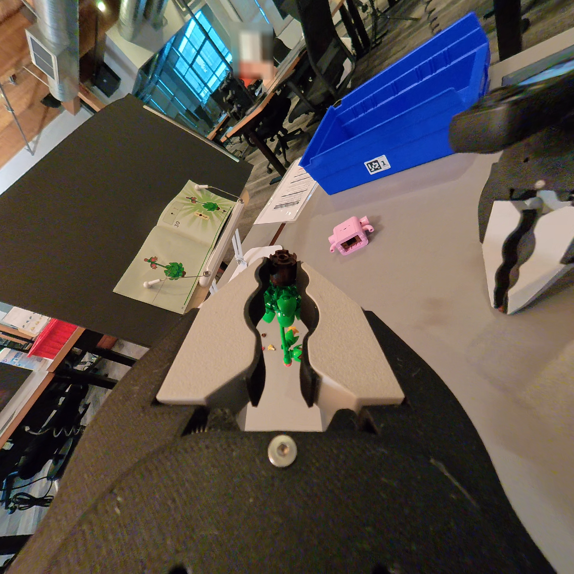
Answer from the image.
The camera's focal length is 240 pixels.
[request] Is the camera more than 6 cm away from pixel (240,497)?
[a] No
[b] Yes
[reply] [a]
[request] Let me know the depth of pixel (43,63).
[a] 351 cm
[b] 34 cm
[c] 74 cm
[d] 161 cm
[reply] [a]
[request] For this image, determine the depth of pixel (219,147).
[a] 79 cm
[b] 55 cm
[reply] [b]
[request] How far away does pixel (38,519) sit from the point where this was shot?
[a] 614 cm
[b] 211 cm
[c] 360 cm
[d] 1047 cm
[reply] [b]
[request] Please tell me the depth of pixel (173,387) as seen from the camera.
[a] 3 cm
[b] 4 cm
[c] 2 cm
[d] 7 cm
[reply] [d]
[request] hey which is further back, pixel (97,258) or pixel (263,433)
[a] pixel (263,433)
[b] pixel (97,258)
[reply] [b]
